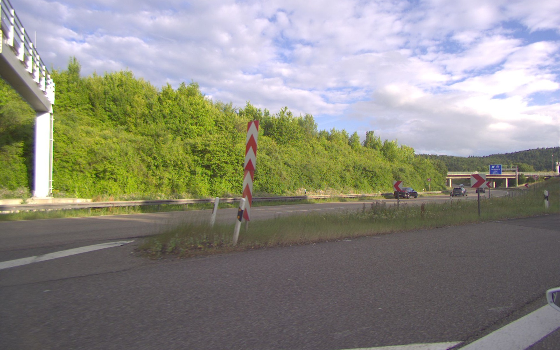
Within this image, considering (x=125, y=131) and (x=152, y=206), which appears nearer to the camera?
(x=152, y=206)

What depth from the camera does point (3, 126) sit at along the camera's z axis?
68.0 ft

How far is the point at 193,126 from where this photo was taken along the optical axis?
35.3 metres

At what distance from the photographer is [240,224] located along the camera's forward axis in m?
6.76

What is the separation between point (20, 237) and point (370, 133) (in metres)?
78.1

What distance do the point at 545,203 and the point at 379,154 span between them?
183 feet

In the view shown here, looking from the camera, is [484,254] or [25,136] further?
[25,136]

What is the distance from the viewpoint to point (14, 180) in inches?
744

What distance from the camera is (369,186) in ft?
161

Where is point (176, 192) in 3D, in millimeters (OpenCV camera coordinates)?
(-9106, 1275, 24690)

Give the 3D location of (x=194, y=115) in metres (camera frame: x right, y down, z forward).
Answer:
(-11.32, -7.63, 37.34)

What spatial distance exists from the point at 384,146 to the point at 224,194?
59350 mm

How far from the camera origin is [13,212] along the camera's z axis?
49.3 ft

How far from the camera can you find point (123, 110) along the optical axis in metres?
32.2

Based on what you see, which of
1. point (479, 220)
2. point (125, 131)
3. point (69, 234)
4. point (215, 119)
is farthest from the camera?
point (215, 119)

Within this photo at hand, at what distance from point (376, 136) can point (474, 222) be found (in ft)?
229

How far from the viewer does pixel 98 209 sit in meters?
17.6

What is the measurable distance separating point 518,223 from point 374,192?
2945cm

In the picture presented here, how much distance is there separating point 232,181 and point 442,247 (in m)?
25.0

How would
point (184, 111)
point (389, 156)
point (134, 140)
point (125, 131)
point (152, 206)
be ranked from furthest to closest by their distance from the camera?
point (389, 156) > point (184, 111) > point (125, 131) > point (134, 140) > point (152, 206)

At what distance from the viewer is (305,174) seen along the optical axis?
123 ft

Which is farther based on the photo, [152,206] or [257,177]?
[257,177]

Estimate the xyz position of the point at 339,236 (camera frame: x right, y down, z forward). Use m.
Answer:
(1.42, 1.42, 7.07)
